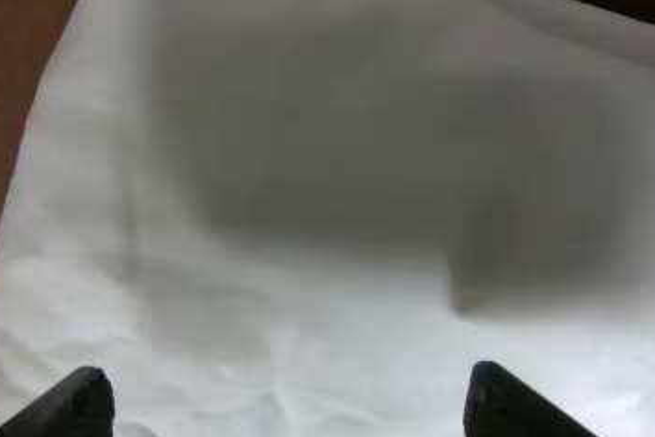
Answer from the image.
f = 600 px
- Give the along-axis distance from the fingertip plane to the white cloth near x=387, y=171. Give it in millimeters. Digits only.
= 49
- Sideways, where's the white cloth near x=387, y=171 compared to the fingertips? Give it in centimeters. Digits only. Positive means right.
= +2.5
